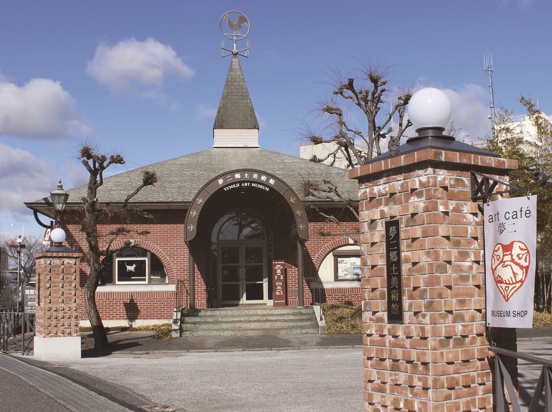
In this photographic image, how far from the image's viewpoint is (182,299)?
1919cm

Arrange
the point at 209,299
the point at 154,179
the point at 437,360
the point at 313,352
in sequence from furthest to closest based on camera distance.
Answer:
the point at 209,299
the point at 154,179
the point at 313,352
the point at 437,360

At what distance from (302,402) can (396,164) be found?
454 centimetres

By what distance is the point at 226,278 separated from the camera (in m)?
20.5

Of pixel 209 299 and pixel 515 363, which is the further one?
pixel 209 299

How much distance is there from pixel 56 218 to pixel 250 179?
5638 mm

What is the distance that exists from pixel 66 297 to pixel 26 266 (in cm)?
4683

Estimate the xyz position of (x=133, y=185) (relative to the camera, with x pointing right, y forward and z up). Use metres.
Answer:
(-4.94, 20.69, 0.71)

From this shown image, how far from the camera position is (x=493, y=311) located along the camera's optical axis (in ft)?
13.0

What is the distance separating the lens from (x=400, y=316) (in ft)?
13.5

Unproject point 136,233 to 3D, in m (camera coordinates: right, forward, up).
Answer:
(-4.19, 17.95, -0.81)

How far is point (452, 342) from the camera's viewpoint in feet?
12.9

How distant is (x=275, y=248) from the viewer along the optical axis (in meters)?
20.0

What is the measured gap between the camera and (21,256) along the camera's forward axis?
5475 cm

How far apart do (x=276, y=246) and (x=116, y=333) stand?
19.0ft

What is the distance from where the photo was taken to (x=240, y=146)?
964 inches

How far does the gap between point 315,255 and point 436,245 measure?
52.1 ft

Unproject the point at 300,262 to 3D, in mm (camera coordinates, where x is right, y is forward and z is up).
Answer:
(726, 17828, -1678)

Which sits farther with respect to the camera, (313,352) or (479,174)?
(313,352)

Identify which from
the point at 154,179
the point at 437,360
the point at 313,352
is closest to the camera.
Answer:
the point at 437,360

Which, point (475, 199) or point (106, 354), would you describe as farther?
point (106, 354)

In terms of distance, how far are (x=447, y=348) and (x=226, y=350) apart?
1072cm

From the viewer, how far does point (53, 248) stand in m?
13.3
